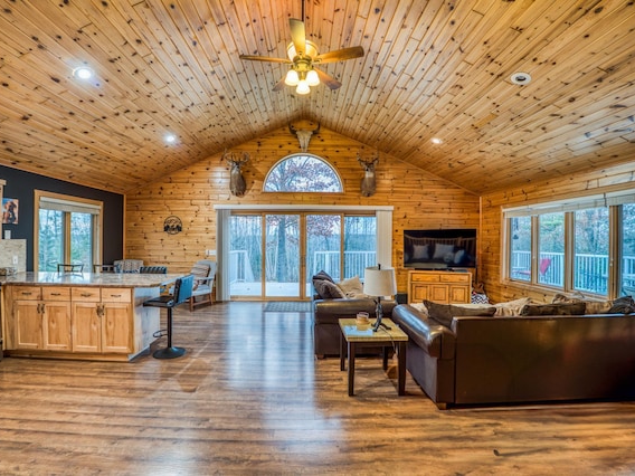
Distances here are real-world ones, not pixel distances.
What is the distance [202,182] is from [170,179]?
732 millimetres

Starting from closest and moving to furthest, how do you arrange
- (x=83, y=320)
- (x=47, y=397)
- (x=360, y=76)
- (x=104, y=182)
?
1. (x=47, y=397)
2. (x=83, y=320)
3. (x=360, y=76)
4. (x=104, y=182)

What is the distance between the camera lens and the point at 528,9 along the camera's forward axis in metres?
2.58

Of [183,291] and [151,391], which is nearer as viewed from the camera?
[151,391]

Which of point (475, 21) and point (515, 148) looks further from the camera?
point (515, 148)

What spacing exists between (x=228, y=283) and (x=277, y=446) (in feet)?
17.3

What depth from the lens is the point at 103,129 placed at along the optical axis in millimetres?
4344

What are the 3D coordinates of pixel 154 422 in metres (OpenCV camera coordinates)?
(-1.29, 1.46, 2.49)

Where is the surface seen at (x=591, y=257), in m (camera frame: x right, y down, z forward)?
(4.04, 0.29, 4.90)

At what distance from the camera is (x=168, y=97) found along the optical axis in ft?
13.9

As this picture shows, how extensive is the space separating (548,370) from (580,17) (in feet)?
9.32

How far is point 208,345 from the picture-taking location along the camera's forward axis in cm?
430

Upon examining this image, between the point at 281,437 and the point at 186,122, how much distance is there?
15.5 ft

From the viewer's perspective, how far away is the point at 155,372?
341cm

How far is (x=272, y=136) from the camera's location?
7.14 meters

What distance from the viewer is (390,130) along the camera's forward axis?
19.4 ft

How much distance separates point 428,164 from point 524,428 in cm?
527

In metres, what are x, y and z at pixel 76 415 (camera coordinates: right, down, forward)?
(-2.00, 1.47, 2.58)

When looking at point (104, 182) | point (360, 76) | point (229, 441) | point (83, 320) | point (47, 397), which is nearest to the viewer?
point (229, 441)

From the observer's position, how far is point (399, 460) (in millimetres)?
2143

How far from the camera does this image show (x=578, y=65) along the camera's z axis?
2.93 m

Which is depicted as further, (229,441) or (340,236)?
(340,236)

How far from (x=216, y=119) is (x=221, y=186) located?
1.93m
